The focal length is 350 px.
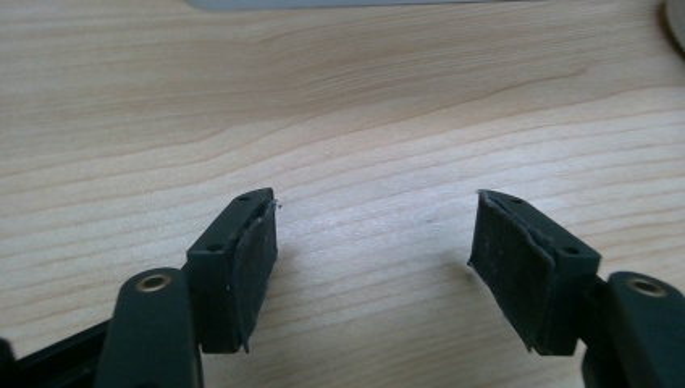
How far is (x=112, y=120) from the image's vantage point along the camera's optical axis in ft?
0.452

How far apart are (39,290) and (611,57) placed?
24.1 cm

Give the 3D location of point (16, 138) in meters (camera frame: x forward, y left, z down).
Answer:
(0.133, 0.124, -0.021)

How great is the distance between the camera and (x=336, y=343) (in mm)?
101

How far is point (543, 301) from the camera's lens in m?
0.068

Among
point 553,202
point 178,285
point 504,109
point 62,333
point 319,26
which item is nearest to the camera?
point 178,285

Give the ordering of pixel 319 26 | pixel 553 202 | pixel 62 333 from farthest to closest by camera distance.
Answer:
pixel 319 26, pixel 553 202, pixel 62 333

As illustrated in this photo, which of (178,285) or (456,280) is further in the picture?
(456,280)

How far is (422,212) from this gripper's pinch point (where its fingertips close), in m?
0.019

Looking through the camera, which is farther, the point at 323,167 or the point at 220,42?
the point at 220,42

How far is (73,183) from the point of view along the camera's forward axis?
0.124 m

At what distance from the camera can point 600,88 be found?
150mm

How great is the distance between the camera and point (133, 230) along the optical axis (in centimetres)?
11.6

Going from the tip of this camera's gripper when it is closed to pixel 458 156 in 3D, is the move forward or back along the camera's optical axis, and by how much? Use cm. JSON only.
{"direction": "forward", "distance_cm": 1.9}

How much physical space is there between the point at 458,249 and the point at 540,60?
0.341 ft

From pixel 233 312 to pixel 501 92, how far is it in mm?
136

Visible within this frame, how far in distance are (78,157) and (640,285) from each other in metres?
0.168

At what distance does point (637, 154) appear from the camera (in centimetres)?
13.4

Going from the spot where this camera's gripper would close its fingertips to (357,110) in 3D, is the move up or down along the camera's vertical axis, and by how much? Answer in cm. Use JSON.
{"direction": "up", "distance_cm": 4.1}

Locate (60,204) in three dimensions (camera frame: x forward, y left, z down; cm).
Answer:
(12.0, 9.7, 0.4)

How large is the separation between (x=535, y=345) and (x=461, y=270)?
41 millimetres

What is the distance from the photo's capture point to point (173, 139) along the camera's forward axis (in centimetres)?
13.4

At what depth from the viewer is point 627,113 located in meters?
0.143

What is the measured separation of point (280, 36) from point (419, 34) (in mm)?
65

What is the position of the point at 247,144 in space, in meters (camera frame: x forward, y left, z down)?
(0.133, 0.036, -0.019)

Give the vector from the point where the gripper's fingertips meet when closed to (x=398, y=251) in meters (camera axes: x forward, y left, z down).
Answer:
(0.001, -0.008, 0.011)

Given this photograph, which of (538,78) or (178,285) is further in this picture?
(538,78)
